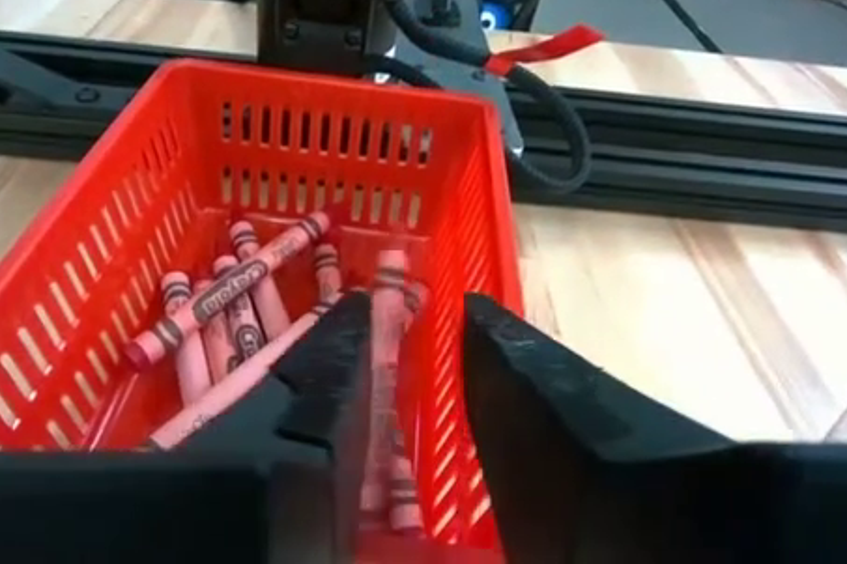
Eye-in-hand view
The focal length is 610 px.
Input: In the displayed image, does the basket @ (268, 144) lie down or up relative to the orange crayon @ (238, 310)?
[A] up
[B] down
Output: [A] up
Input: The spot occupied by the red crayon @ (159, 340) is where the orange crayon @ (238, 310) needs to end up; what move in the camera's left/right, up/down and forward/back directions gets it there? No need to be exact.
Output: 0.02 meters to the left, 0.01 meters down, 0.01 meters back
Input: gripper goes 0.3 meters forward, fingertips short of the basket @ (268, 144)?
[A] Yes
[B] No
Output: [B] No
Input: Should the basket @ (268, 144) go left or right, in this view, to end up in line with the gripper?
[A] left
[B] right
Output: [B] right
